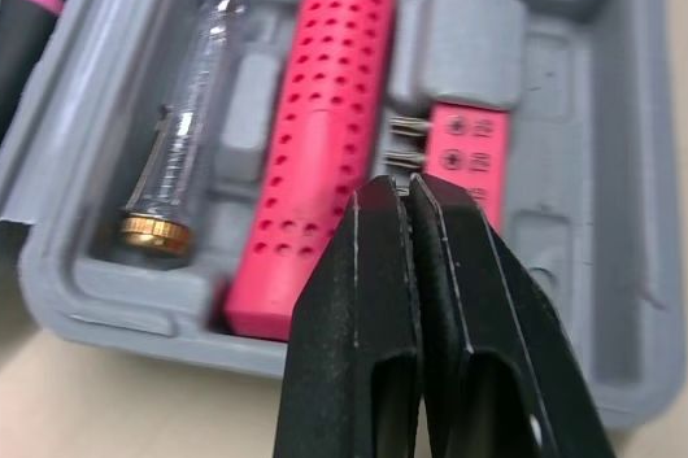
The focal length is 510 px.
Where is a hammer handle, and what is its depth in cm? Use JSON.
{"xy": [323, 117], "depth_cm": 10.8}
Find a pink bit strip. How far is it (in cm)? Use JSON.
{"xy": [469, 152], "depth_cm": 10.9}
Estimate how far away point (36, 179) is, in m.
0.10
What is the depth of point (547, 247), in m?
0.12
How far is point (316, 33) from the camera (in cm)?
11.5
